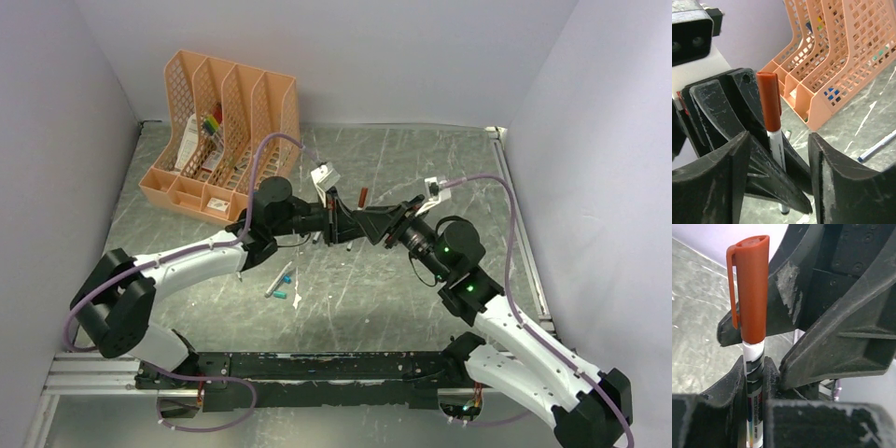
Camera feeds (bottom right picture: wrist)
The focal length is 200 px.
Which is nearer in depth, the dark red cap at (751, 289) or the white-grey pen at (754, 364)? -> The dark red cap.
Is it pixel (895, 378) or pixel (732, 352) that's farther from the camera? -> Pixel (895, 378).
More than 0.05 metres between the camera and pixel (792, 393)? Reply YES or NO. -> YES.
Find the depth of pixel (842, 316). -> 0.090 metres.
